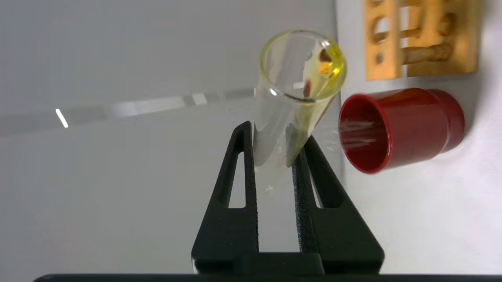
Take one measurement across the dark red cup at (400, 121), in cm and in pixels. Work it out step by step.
Physical size ≈ 7.1 cm
Edges: (397, 90), (405, 164)
Apparent size = √((405 − 397)² + (164 − 90)²) = 74 px
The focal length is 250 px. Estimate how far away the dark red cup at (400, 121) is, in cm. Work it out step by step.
Distance from the camera = focal length × physical size / apparent size = 250 × 7.1 / 74 = 24.0 cm
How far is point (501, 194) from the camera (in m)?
0.221
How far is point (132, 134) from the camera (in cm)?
38.4
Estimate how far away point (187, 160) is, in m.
0.408
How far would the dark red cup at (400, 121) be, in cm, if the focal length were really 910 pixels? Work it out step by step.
Distance from the camera = focal length × physical size / apparent size = 910 × 7.1 / 74 = 87.3 cm
